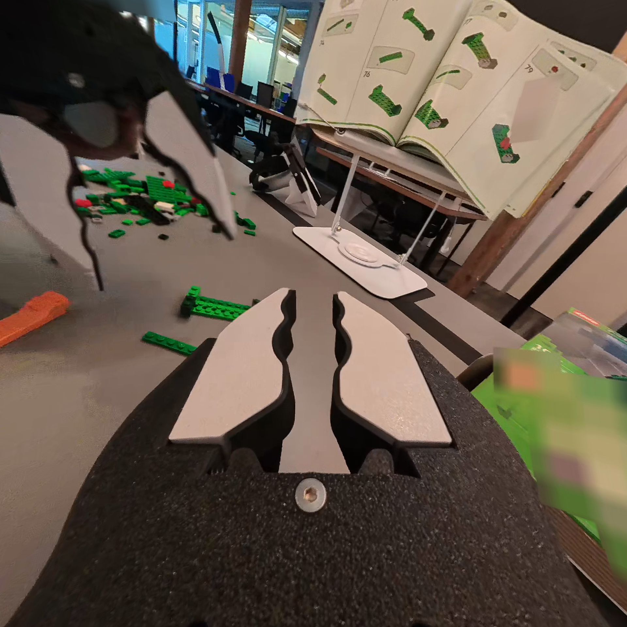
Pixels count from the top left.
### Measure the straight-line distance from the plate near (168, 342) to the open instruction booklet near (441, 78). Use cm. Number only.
41.1

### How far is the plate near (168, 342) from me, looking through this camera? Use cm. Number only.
19.4

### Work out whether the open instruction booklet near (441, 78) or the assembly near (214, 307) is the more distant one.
open instruction booklet

